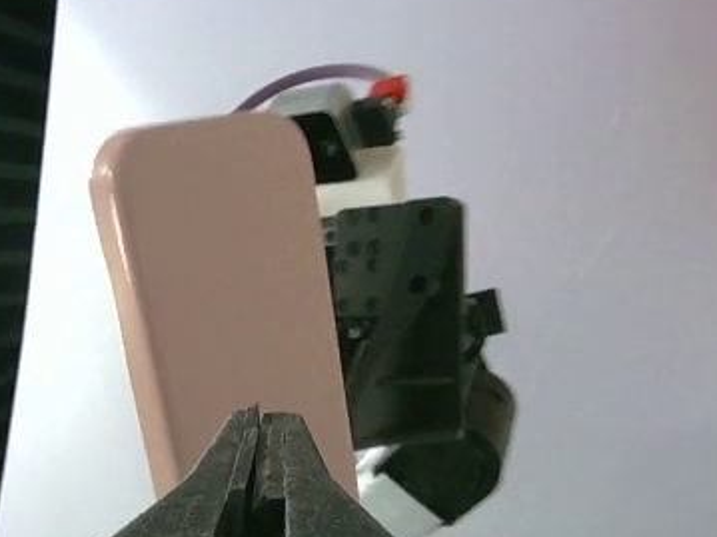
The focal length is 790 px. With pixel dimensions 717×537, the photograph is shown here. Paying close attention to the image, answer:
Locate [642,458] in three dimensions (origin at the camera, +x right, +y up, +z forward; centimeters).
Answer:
(29.0, -19.5, 81.5)

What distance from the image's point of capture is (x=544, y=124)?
81.4cm

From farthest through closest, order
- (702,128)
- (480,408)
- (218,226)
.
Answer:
1. (702,128)
2. (480,408)
3. (218,226)

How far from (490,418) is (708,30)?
0.509 metres

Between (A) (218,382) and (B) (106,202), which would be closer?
(B) (106,202)

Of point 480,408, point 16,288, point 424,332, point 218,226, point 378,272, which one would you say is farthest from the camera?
point 16,288

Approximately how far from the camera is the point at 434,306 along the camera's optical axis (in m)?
0.329

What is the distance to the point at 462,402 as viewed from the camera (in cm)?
32.8

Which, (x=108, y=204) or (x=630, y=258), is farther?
(x=630, y=258)

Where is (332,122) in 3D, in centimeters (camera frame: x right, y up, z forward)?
(-1.2, 6.6, 36.6)

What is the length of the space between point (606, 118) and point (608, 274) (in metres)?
0.153

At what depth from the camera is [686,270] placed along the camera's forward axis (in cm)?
79.0

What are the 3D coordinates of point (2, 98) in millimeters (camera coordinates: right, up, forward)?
(-1265, 604, 2748)

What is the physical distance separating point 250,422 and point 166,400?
0.094 meters

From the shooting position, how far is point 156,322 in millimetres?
215

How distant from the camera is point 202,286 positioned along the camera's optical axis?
0.735 feet

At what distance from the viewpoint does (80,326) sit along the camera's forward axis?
989mm

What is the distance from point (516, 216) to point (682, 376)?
8.98 inches

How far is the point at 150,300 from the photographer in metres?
0.213

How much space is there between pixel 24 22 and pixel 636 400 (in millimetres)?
2606

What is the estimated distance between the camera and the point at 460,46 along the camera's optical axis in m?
0.829

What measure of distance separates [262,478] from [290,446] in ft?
0.046

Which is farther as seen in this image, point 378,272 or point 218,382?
point 378,272
